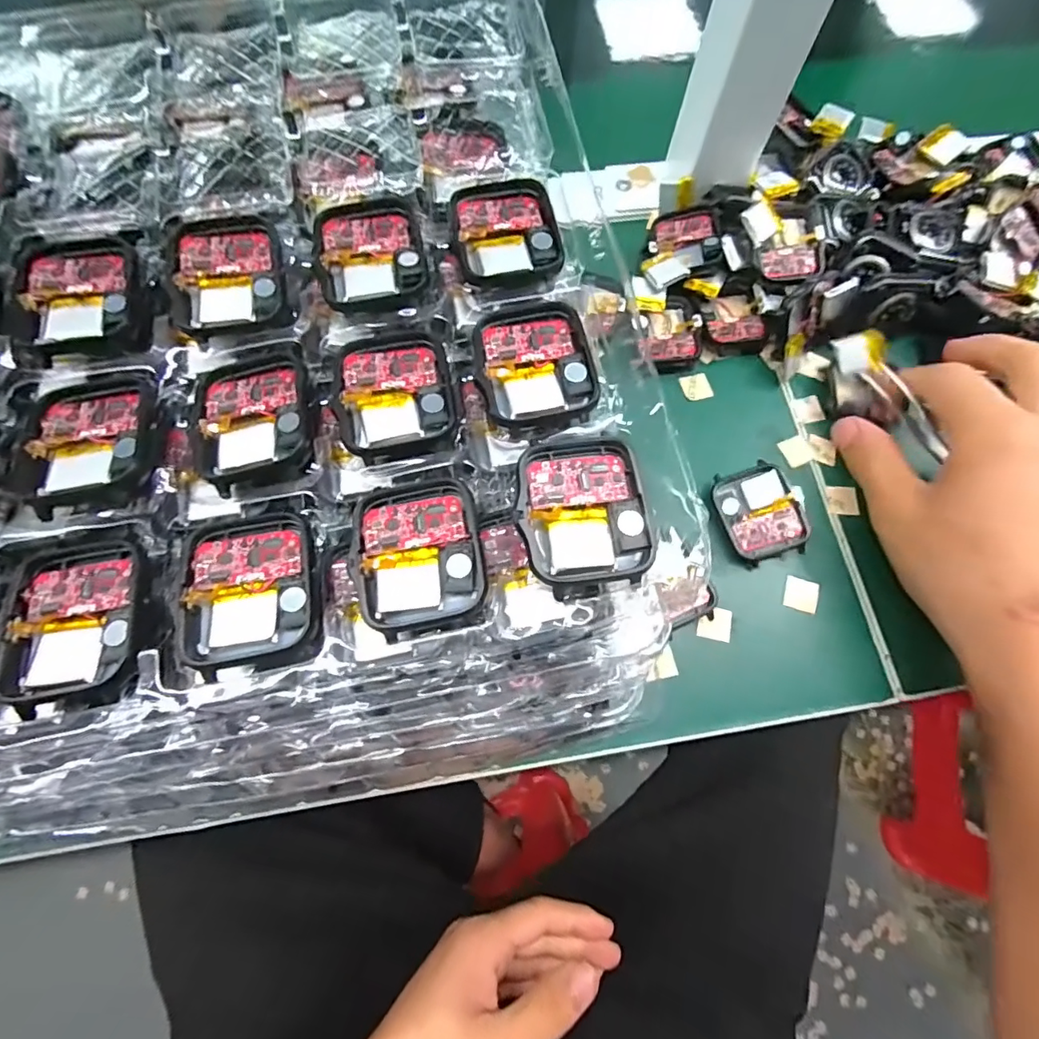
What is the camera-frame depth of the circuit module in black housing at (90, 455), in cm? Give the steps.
Edges: (12, 454), (157, 453)
Actual size parallel to the image plane ≈ 4.6 cm
Size in pixels = √((157 - 12)² + (454 - 453)²) = 145 px
Focal length ≈ 500 px
Distance = focal length × actual size / size in pixels = 500 × 4.6 / 145 = 15.9 cm
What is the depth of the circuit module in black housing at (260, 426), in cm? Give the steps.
Edges: (252, 361), (252, 485)
Actual size parallel to the image plane ≈ 4.0 cm
Size in pixels = 485 - 361 = 124 px
Distance = focal length × actual size / size in pixels = 500 × 4.0 / 124 = 16.1 cm
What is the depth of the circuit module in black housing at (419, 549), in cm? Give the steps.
Edges: (404, 487), (429, 629)
Actual size parallel to the image plane ≈ 4.3 cm
Size in pixels = √((429 - 404)² + (629 - 487)²) = 144 px
Distance = focal length × actual size / size in pixels = 500 × 4.3 / 144 = 14.9 cm
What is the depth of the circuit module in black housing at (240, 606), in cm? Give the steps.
Edges: (261, 516), (261, 668)
Actual size parallel to the image plane ≈ 4.4 cm
Size in pixels = 668 - 516 = 152 px
Distance = focal length × actual size / size in pixels = 500 × 4.4 / 152 = 14.5 cm
